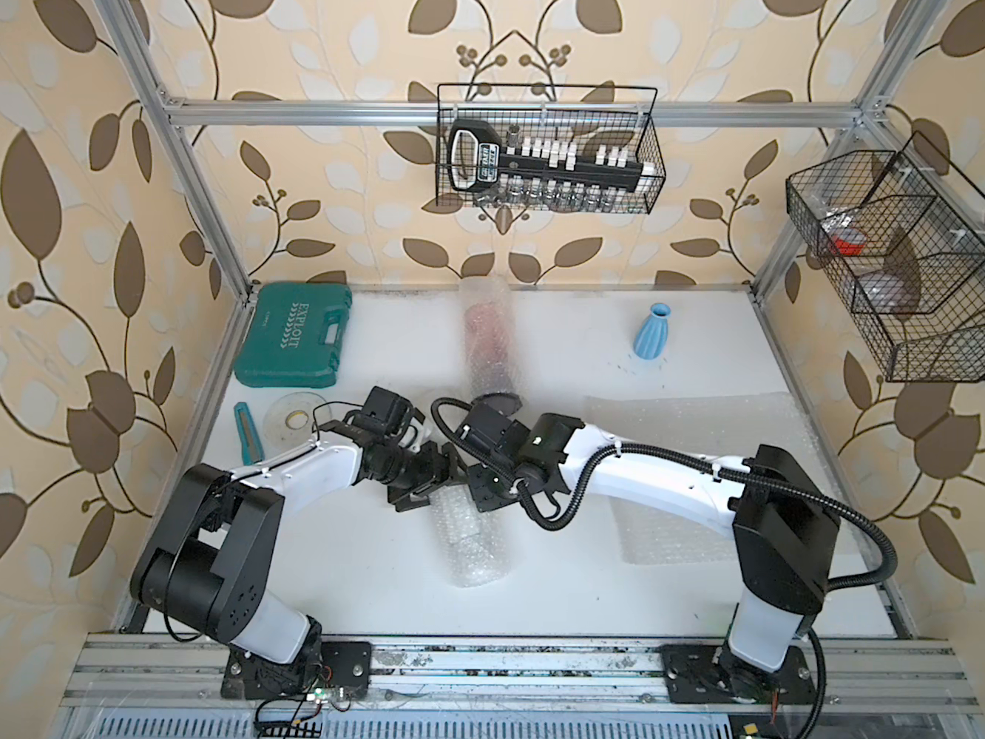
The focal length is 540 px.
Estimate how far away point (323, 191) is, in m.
1.065
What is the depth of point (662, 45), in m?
0.863
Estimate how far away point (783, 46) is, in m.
0.860
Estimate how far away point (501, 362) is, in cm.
97.1
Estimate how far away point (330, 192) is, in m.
1.072
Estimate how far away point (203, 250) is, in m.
1.131
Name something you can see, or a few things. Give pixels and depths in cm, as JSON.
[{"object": "green plastic tool case", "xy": [293, 334], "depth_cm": 108.3}, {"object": "bubble wrapped red vase", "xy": [489, 310], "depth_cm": 105.9}, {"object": "red item in basket", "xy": [836, 245], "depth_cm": 82.7}, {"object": "aluminium frame rail base", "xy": [435, 714], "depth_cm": 72.6}, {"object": "black socket tool set", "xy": [539, 171], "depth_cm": 84.6}]
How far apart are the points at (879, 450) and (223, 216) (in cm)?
129.4
